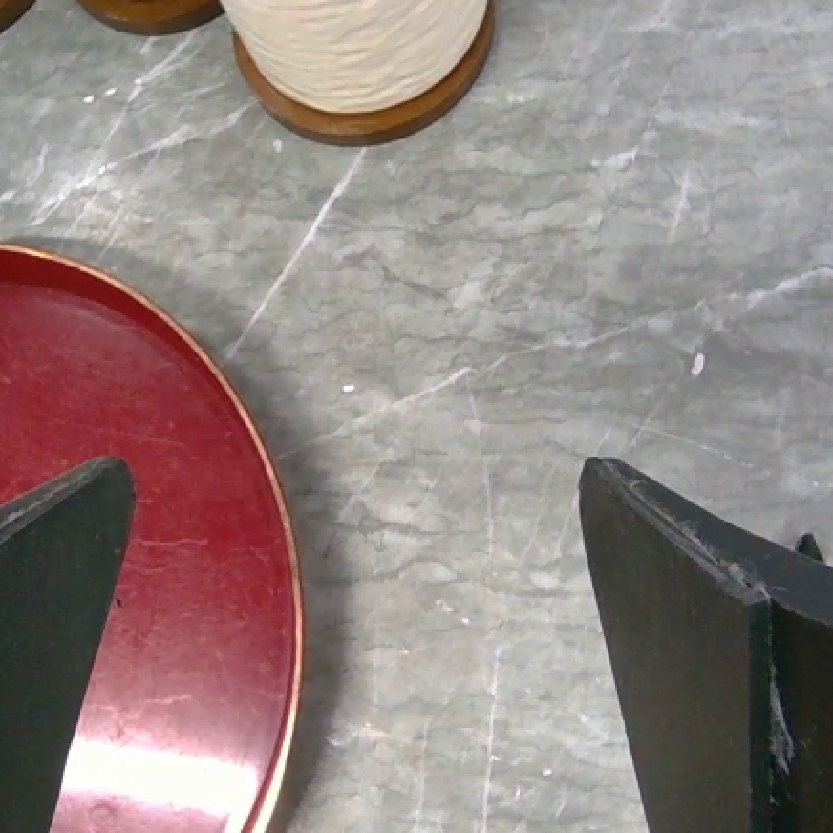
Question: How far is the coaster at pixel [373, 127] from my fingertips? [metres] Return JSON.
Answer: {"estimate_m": 0.212}

